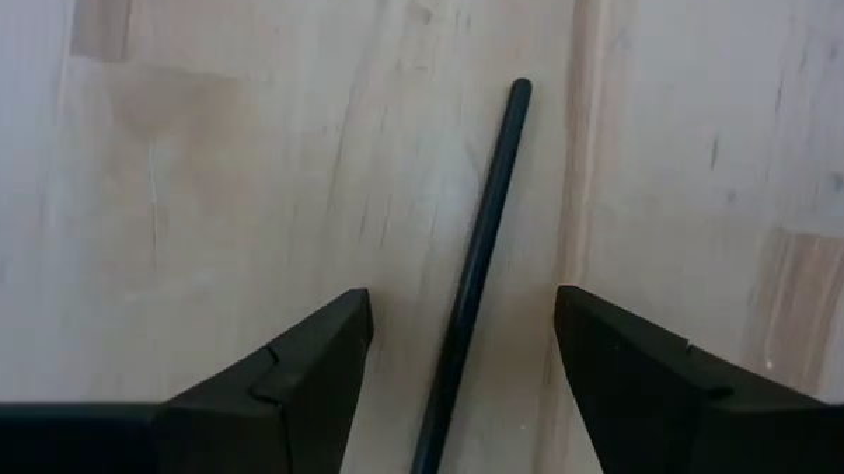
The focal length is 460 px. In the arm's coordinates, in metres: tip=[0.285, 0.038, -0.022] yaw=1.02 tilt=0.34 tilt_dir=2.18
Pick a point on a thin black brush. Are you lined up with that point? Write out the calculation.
Thin black brush: pixel (480, 244)
Going straight down, the gripper lands at: (462, 305)
Gap right in the image ≈ 0.003 m
Gap up in the image ≈ 0.015 m
Image right, in the arm's axes = (cos(yaw), sin(yaw)) = (cos(1.02), sin(1.02)) = (0.523, 0.852)
Image up, in the arm's axes = (-sin(yaw), cos(yaw)) = (-0.852, 0.523)
Move = gap right × image right + gap up × image up = 0.003 × (0.523, 0.852) + 0.015 × (-0.852, 0.523) = (-0.011, 0.010) m
New position = tip + move = (0.285, 0.038) + (-0.011, 0.010) = (0.274, 0.048) m
Distance to move = √((-0.011)² + 0.010²) = 0.015 m
Lined up (within 0.02 m)? 0.015 < 0.02, so yes
